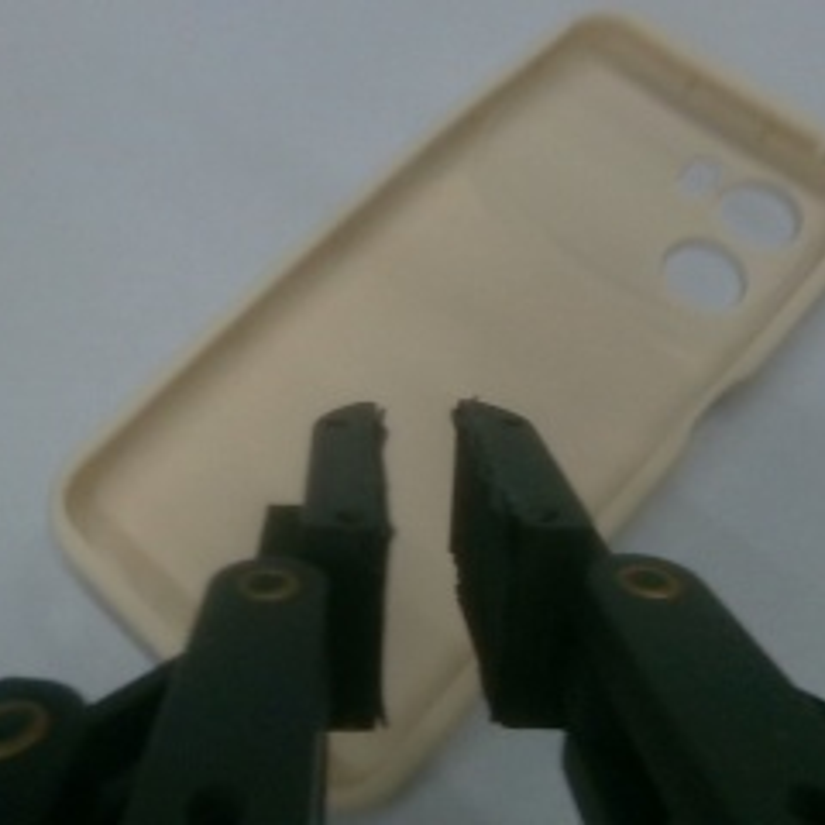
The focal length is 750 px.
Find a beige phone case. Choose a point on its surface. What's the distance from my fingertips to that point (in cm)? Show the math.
Where the fingertips would meet: pixel (407, 469), depth ≈ 11.2 cm
Beige phone case: pixel (572, 273), depth ≈ 15.6 cm
Forward = object depth − fingertip depth = 15.6 − 11.2 = 4.4 cm
Right of the fingertips ≈ 3.8 cm
Down from the fingertips ≈ -3.8 cm
Total distance = √(forward² + right² + down²) = √(4.4² + 3.8² + (-3.8)²) = 6.9 cm
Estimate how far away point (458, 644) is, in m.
0.130
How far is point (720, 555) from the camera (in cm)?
13.4
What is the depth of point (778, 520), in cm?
13.6
